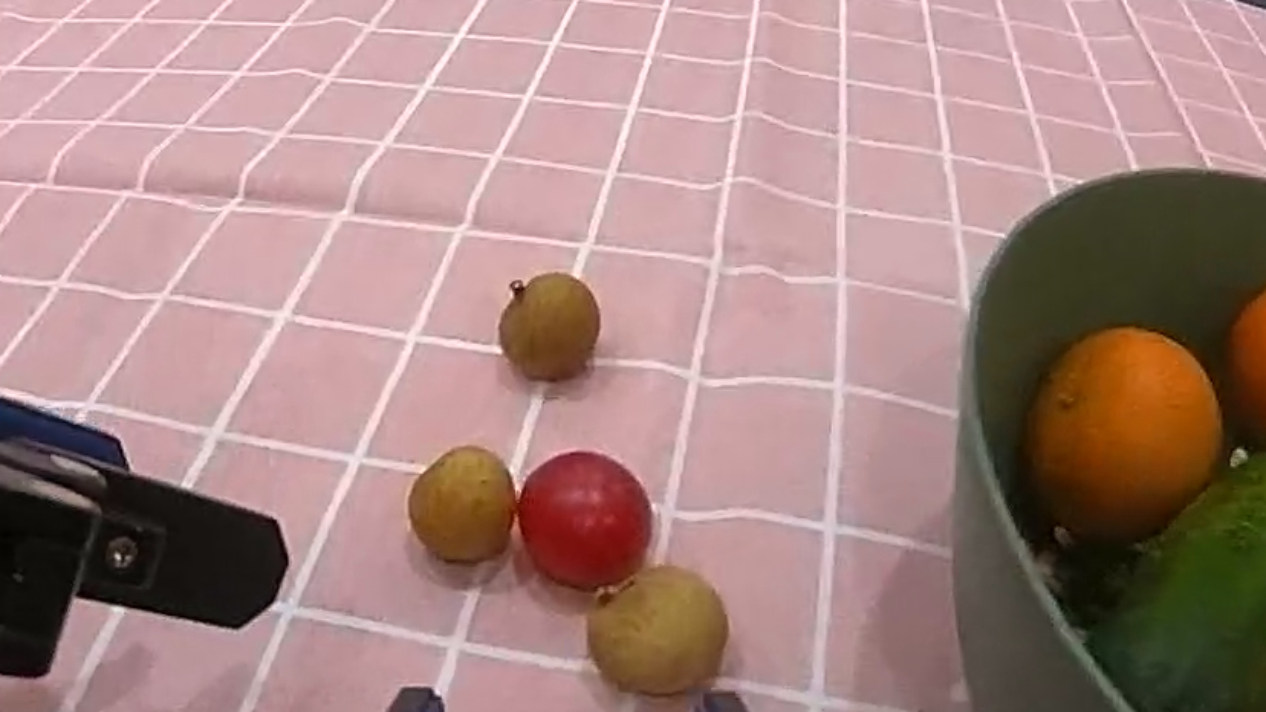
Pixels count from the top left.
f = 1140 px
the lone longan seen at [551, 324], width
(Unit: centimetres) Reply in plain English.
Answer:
Edge to edge, the lone longan seen at [551, 324] spans 2.6 cm.
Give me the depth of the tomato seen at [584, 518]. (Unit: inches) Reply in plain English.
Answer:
The tomato seen at [584, 518] sits 9.5 in from the camera.
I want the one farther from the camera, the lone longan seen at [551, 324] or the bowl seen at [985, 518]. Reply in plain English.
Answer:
Given the lone longan seen at [551, 324] and the bowl seen at [985, 518], the farther one from the lens is the lone longan.
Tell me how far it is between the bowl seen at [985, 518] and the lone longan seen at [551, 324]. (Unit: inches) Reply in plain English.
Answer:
The bowl seen at [985, 518] and the lone longan seen at [551, 324] are 5.7 in apart.
